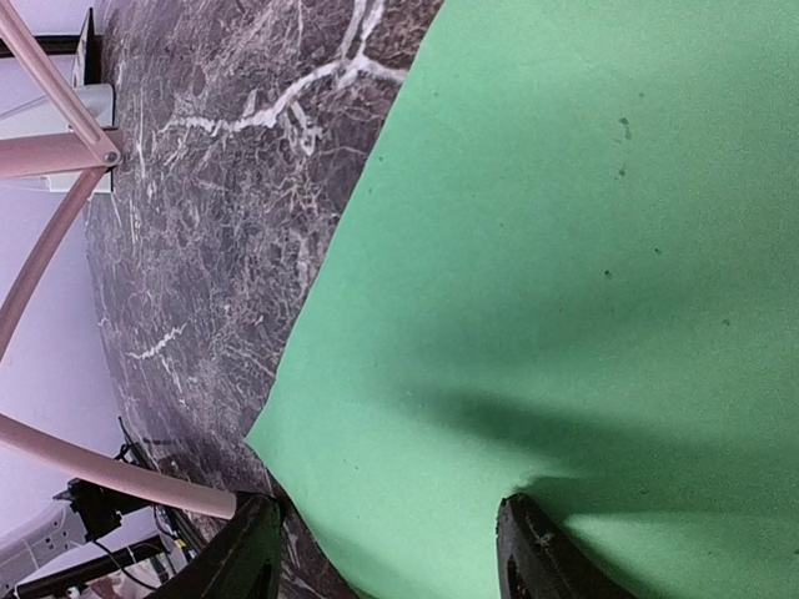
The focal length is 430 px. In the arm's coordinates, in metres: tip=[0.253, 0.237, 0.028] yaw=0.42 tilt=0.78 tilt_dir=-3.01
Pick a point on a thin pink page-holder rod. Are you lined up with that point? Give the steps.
Thin pink page-holder rod: pixel (68, 102)
Going straight down, the gripper lands at: (444, 477)
Offset right in the picture ≈ -0.156 m
Offset up in the picture ≈ 0.126 m
Picture right, in the arm's axes = (cos(yaw), sin(yaw)) = (cos(0.42), sin(0.42)) = (0.913, 0.408)
Picture up, in the arm's axes = (-sin(yaw), cos(yaw)) = (-0.408, 0.913)
Move = offset right * picture right + offset up * picture up = -0.156 * (0.913, 0.408) + 0.126 * (-0.408, 0.913) = (-0.194, 0.051) m
New position = tip + move = (0.253, 0.237) + (-0.194, 0.051) = (0.059, 0.288) m
Distance to move = sqrt((-0.194)^2 + 0.051^2) = 0.201 m
Lined up (within 0.02 m)? 0.201 >= 0.02, so no
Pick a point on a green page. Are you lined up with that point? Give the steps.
Green page: pixel (551, 311)
Going straight down, the gripper lands at: (444, 477)
Offset right in the picture ≈ 0.024 m
Offset up in the picture ≈ 0.052 m
Picture right, in the arm's axes = (cos(yaw), sin(yaw)) = (cos(0.42), sin(0.42)) = (0.913, 0.408)
Picture up, in the arm's axes = (-sin(yaw), cos(yaw)) = (-0.408, 0.913)
Move = offset right * picture right + offset up * picture up = 0.024 * (0.913, 0.408) + 0.052 * (-0.408, 0.913) = (0.001, 0.057) m
New position = tip + move = (0.253, 0.237) + (0.001, 0.057) = (0.254, 0.294) m
Distance to move = sqrt(0.001^2 + 0.057^2) = 0.057 m
Lined up (within 0.02 m)? 0.057 >= 0.02, so no
